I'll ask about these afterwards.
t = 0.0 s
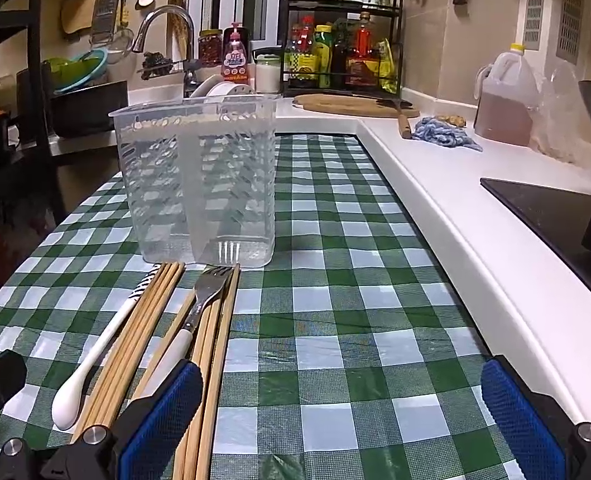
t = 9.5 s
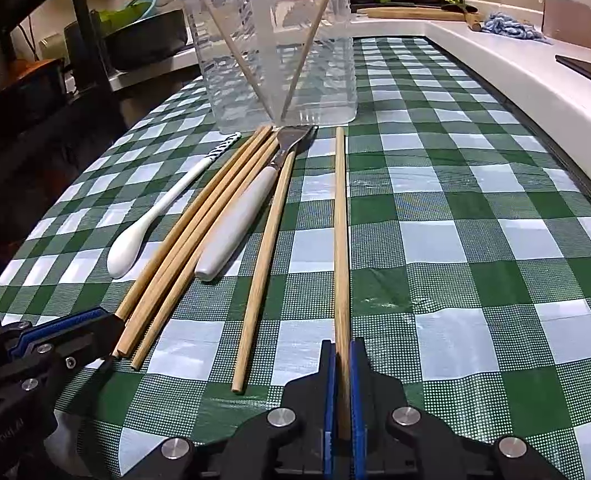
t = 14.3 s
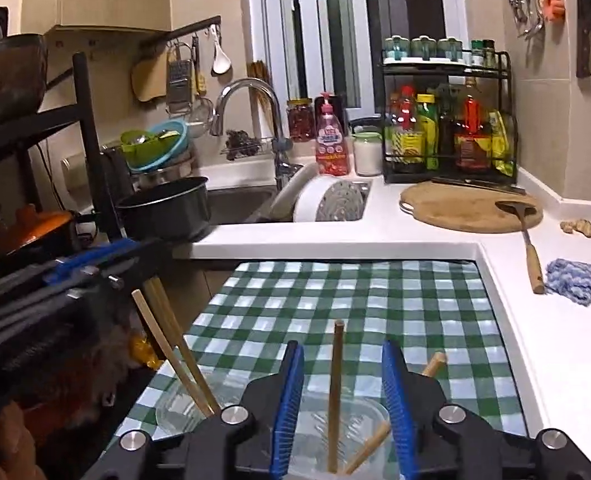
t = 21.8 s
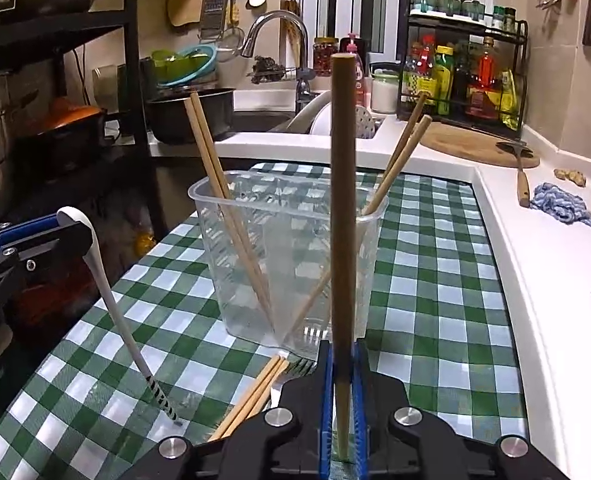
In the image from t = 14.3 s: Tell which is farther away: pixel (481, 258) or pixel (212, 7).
pixel (212, 7)
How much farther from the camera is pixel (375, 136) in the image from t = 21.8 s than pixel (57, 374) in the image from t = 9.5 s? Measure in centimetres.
70.0
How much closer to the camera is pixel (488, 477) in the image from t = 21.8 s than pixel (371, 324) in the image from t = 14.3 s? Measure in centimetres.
43.1
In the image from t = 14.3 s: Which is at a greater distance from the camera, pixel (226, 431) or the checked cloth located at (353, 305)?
checked cloth located at (353, 305)
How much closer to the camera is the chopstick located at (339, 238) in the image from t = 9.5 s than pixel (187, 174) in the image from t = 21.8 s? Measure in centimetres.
69.2
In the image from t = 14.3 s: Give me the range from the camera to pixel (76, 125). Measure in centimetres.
97.9
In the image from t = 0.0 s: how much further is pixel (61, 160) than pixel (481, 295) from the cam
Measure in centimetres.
54.4
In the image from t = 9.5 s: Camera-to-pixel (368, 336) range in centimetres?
13.2
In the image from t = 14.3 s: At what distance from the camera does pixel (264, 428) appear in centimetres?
7.4
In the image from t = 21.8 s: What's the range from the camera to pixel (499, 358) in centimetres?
27.8
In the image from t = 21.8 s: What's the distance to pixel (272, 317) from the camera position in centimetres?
29.8
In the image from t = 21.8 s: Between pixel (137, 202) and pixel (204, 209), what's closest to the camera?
pixel (204, 209)
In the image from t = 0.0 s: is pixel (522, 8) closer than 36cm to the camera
nope
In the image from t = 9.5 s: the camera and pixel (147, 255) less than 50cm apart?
yep
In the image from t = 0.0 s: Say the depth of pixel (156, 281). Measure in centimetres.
29.7
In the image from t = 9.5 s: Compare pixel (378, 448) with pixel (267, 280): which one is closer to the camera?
pixel (378, 448)
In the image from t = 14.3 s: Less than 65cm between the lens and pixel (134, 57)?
nope
